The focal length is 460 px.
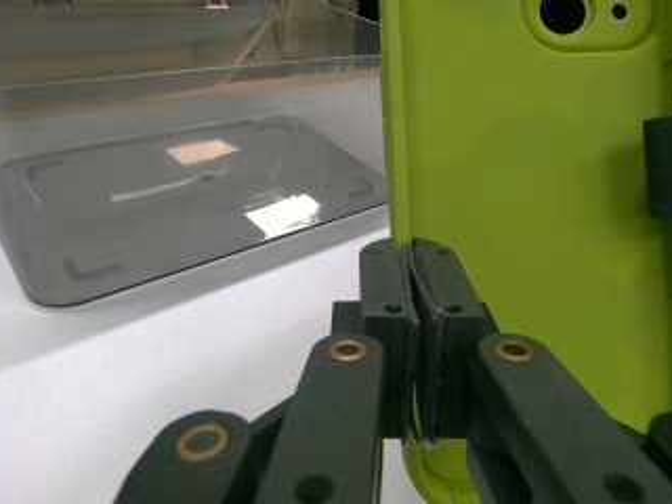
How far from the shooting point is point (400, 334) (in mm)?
75

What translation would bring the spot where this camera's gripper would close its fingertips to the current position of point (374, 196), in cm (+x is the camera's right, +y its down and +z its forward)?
(1.0, -4.3, 17.6)

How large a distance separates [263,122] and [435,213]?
4.95 inches

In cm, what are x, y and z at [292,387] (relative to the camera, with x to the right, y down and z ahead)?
(-1.7, 5.4, 18.4)

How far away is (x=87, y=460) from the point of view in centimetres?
15.4

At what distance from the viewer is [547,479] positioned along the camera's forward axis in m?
0.048

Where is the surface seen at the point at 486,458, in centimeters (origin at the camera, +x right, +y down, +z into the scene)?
(2.3, 3.2, 6.9)

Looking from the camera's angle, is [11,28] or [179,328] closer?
[179,328]

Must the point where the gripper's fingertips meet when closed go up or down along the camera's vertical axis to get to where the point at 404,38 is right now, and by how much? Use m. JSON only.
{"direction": "up", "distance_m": 0.058}

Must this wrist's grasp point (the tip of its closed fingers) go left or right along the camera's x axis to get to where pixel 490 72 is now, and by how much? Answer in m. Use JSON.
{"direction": "right", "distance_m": 0.022}

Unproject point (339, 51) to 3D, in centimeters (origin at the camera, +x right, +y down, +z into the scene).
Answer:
(0.3, -14.3, 32.5)

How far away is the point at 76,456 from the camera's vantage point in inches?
6.08

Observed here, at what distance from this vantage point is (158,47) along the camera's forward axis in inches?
12.69

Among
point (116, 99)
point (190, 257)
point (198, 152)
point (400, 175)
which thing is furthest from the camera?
point (190, 257)

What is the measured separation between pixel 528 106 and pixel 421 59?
0.091 feet

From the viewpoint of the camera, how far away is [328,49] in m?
0.336

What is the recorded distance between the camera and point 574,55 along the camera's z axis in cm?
10.4

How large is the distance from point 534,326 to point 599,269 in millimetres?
22

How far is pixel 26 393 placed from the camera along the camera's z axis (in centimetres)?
17.2

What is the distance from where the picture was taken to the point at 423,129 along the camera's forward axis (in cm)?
11.0

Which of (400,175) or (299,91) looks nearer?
(400,175)

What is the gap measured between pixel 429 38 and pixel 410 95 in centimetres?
1.4

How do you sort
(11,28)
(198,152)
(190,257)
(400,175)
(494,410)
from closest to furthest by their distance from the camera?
(494,410) → (400,175) → (198,152) → (190,257) → (11,28)

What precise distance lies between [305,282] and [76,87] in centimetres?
12.8

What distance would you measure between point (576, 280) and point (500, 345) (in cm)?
5.7

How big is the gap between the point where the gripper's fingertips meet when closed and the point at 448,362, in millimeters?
40

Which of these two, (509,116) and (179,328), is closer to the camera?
(509,116)
